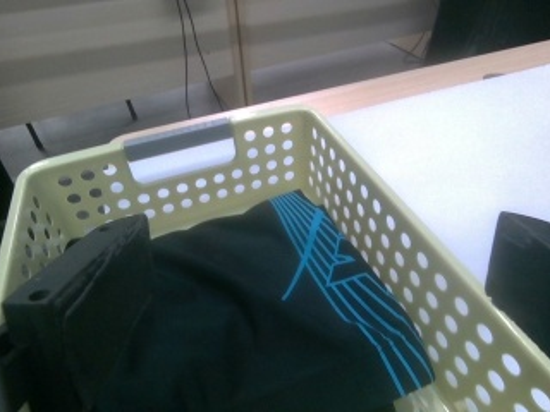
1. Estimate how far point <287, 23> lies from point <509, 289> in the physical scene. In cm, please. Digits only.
158.3
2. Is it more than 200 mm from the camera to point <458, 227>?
yes
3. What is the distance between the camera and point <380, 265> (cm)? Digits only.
23.5
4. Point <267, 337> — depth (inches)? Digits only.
7.9
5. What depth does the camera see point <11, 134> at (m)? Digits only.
1.670
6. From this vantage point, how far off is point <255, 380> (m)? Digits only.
0.186
